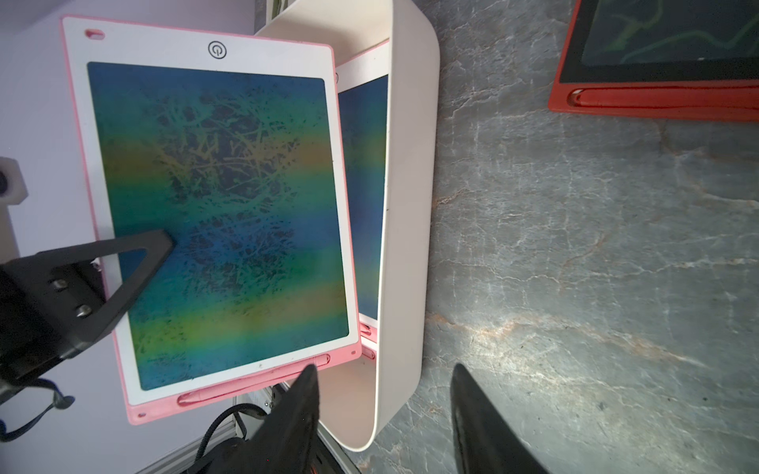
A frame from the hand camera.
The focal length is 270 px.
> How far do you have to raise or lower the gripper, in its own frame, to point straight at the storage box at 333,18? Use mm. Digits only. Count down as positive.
-141
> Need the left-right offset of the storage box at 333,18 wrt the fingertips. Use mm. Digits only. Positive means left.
+46
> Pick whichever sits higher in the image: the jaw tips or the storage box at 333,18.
the storage box at 333,18
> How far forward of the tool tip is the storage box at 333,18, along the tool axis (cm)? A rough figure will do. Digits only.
23
